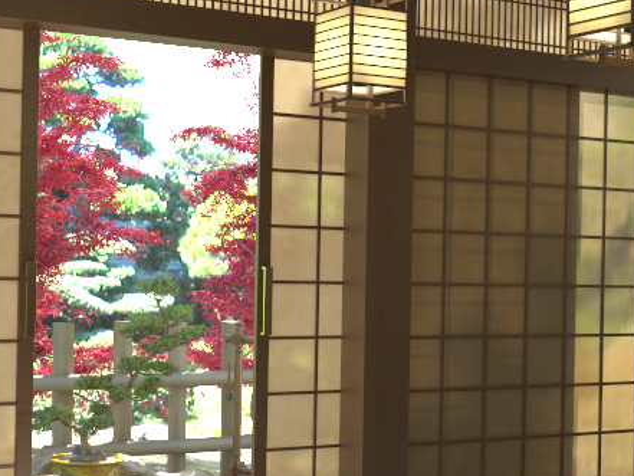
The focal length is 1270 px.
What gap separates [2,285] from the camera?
503 cm

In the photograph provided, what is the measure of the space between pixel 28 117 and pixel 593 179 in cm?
297

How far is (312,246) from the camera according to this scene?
5.80 meters

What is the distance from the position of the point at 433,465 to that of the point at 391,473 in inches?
12.6

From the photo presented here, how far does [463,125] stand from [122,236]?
3104 millimetres

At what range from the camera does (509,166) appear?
20.6ft

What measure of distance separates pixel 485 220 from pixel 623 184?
3.06 feet

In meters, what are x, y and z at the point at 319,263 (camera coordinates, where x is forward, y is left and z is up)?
(5.82, -0.01, -0.12)

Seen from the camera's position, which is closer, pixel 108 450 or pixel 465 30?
pixel 465 30

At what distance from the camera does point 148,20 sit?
5166 millimetres

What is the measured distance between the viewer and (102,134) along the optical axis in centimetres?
1179

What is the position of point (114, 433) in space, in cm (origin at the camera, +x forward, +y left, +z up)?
(808, 130, -125)

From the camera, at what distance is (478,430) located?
617 centimetres

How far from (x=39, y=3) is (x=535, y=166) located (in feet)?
8.72

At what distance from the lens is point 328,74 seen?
4049 millimetres

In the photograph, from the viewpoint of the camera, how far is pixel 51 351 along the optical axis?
8.69 m

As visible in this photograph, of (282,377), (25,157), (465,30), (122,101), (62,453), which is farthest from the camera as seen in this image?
(122,101)

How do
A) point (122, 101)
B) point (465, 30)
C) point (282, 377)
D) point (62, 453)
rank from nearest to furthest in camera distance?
point (282, 377) < point (465, 30) < point (62, 453) < point (122, 101)

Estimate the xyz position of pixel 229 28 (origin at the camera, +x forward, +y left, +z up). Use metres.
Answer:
(5.36, 0.37, 0.88)

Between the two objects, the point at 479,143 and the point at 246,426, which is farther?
the point at 246,426

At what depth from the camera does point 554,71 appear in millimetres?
6323

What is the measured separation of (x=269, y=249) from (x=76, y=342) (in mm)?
6386
